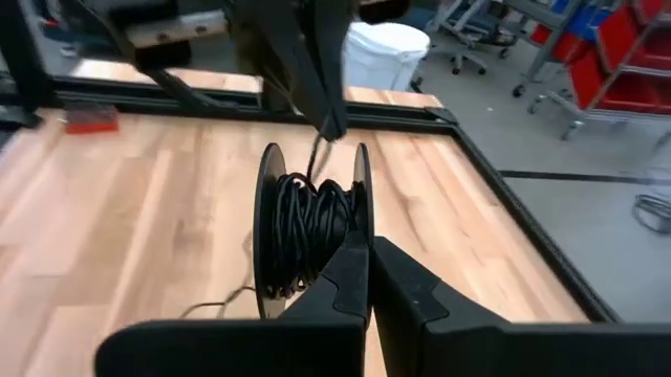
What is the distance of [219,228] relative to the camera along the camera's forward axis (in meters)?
0.411

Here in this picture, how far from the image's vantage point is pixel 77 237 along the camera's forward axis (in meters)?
0.365

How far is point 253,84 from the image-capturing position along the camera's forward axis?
69.5 centimetres

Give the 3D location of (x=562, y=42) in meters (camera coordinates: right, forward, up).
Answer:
(1.884, 2.805, 1.236)

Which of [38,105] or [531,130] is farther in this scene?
[531,130]

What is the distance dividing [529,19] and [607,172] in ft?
5.470

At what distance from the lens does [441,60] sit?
11.343ft

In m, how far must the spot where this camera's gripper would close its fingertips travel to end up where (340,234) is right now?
0.012

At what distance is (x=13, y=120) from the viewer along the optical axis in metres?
0.470

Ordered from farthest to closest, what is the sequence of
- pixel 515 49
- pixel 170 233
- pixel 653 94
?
pixel 515 49, pixel 653 94, pixel 170 233

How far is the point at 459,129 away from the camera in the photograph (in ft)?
2.282

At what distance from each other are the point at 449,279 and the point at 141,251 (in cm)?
36.1

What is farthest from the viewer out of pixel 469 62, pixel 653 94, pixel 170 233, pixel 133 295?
pixel 469 62

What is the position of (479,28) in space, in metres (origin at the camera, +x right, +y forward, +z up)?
(1.347, 3.180, 1.526)

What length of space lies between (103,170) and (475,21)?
3482 mm

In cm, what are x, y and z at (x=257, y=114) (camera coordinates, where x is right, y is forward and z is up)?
(-14.0, 59.4, 13.2)

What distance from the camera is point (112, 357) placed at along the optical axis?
3.5cm

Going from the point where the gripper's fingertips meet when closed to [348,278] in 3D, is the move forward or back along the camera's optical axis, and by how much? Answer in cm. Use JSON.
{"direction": "back", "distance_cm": 3.6}

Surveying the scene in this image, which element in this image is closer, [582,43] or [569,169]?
[569,169]

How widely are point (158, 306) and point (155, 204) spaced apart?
142 millimetres

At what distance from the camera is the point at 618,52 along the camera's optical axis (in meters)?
2.318

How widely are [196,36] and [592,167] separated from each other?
2.917 meters

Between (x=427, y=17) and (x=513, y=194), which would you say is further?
(x=427, y=17)

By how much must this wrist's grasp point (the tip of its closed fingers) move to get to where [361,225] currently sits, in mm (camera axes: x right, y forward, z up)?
(-3, 2, 7)

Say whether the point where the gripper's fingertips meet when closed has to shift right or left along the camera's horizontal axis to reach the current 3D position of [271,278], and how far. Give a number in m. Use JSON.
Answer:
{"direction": "left", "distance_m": 0.032}

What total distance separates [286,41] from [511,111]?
10.166 feet

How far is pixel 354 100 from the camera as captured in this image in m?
0.732
